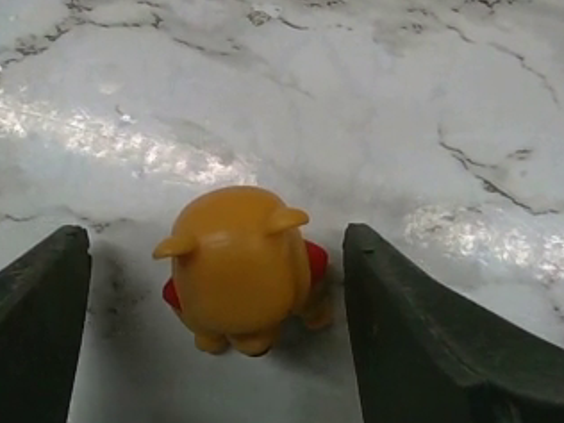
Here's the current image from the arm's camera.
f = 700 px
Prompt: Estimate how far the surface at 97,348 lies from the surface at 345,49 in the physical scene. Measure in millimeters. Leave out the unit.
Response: 87

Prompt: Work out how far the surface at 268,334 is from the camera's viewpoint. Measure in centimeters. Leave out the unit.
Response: 12.1

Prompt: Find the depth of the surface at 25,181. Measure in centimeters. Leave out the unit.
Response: 15.9

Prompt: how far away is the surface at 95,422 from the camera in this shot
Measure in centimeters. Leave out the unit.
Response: 15.3

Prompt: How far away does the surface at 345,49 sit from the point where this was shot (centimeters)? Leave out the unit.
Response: 15.9

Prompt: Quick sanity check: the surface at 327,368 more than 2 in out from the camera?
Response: Yep

